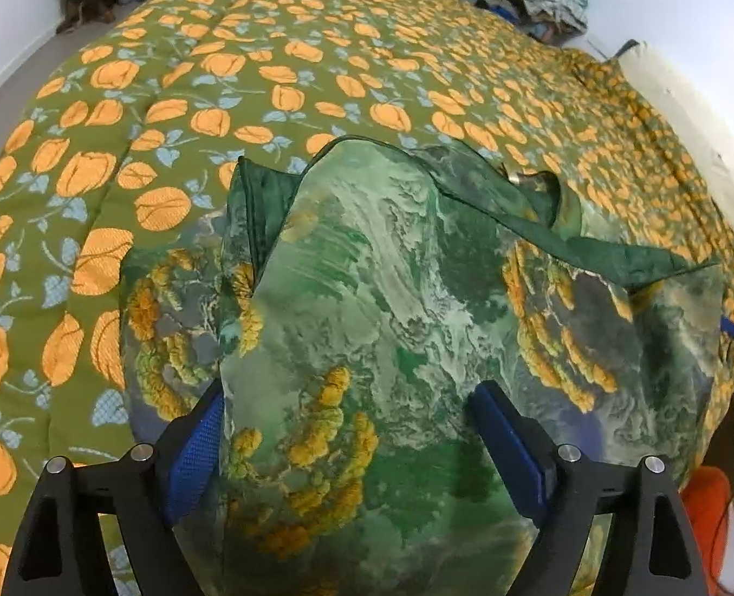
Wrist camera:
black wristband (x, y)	Not in this picture
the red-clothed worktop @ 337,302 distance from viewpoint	Not in frame
the large green garment @ 398,293 depth estimate	11.1 cm
the spot at 194,206 rearward offset from the spot at 533,440	11.1 cm
